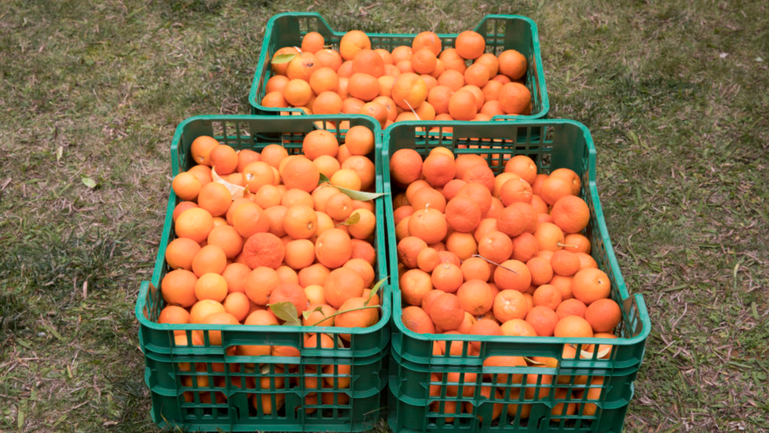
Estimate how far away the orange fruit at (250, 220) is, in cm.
265.6
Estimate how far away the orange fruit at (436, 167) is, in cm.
295.1
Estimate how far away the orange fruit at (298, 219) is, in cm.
267.4
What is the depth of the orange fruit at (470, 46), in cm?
380.3
